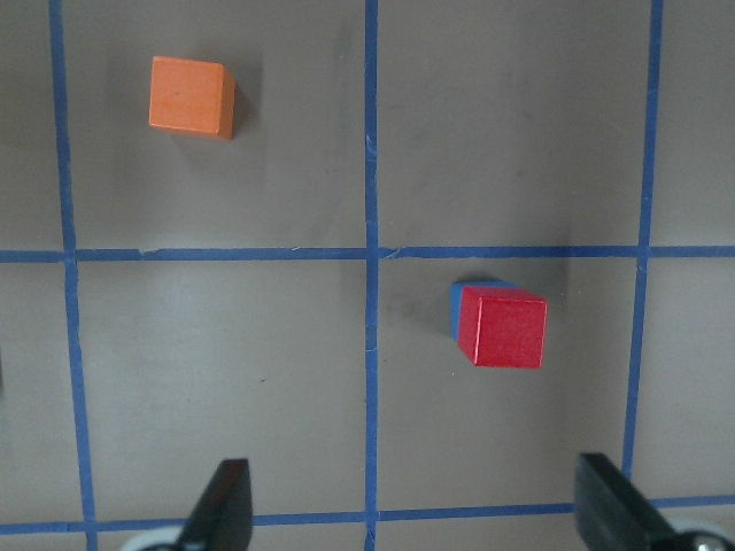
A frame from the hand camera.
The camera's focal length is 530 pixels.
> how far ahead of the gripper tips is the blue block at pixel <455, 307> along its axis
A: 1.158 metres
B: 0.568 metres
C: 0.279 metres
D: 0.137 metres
C: 0.279 metres
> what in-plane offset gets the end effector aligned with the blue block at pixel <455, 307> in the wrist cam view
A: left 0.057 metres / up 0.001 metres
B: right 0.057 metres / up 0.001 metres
B: right 0.057 metres / up 0.001 metres
